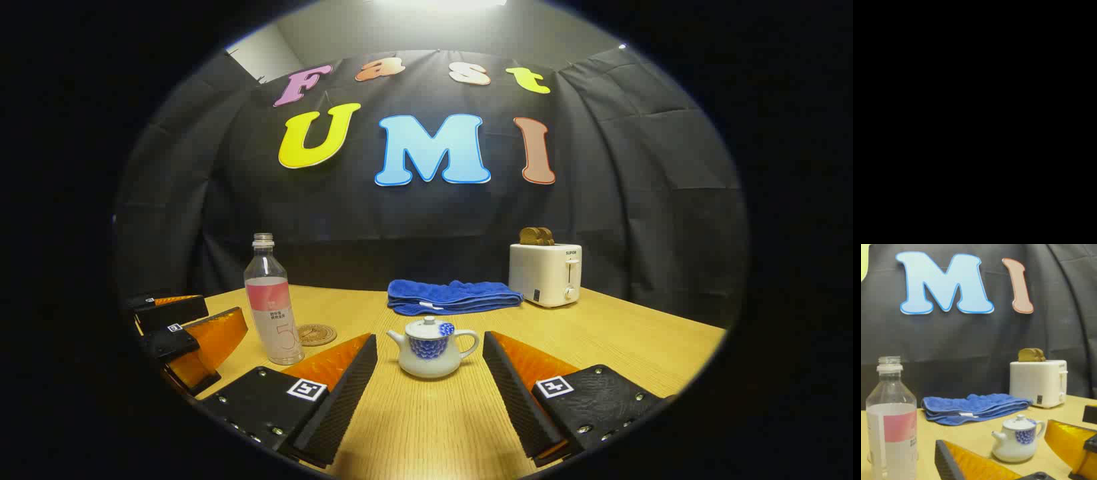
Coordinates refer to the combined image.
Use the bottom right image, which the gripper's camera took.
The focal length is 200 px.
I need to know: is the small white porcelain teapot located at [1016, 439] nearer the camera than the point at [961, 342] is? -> Yes
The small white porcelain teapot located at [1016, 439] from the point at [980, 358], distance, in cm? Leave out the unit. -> 49.1
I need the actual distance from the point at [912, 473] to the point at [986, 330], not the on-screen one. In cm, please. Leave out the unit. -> 66.2
